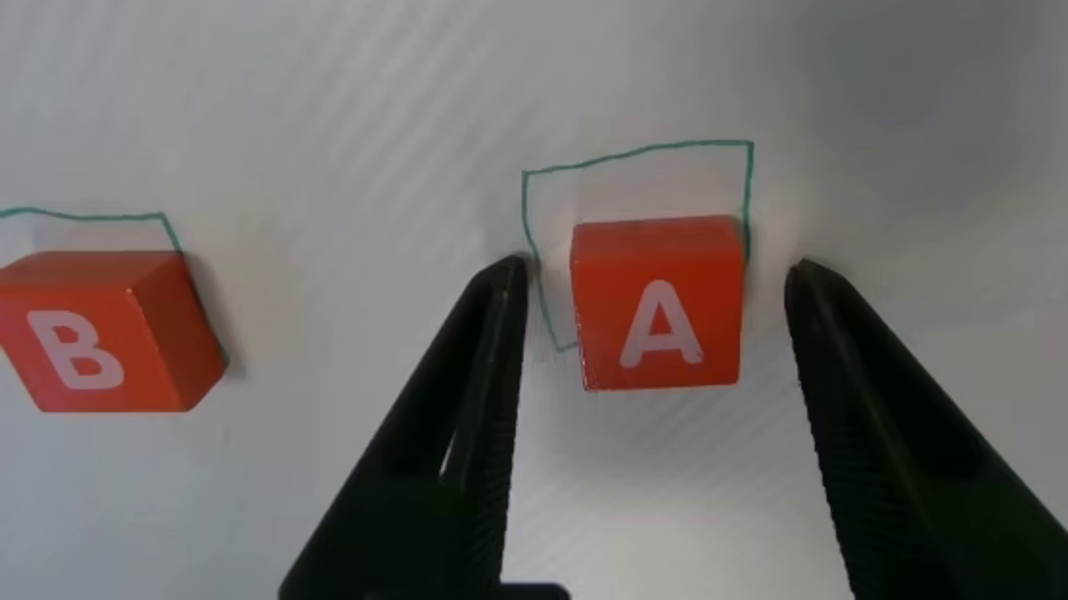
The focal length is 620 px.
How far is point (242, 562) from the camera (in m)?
0.165
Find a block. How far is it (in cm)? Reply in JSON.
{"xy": [108, 340], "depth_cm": 11.4}
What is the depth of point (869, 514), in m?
0.083
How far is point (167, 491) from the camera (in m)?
0.153
